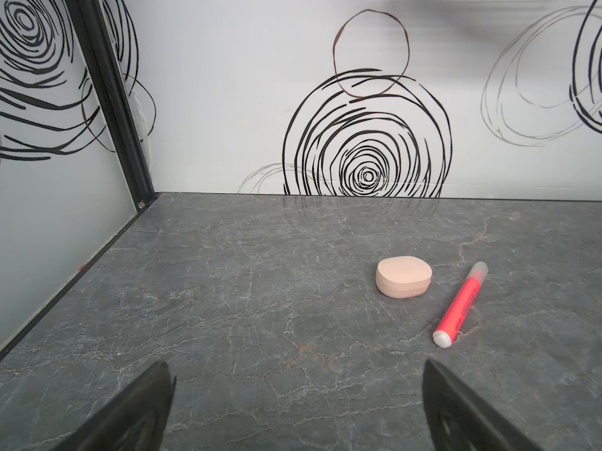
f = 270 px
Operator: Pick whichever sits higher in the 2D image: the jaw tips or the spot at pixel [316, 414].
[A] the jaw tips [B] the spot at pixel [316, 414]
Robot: [A]
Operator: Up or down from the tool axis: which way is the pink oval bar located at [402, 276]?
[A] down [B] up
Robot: [A]
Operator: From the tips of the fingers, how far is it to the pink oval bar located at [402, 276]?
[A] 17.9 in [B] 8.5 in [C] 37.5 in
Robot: [B]
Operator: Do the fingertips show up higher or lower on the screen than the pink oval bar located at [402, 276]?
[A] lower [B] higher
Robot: [A]
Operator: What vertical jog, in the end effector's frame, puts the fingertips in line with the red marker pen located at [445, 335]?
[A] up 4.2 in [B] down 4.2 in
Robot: [B]
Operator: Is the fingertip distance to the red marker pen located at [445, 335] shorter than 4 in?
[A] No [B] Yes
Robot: [A]
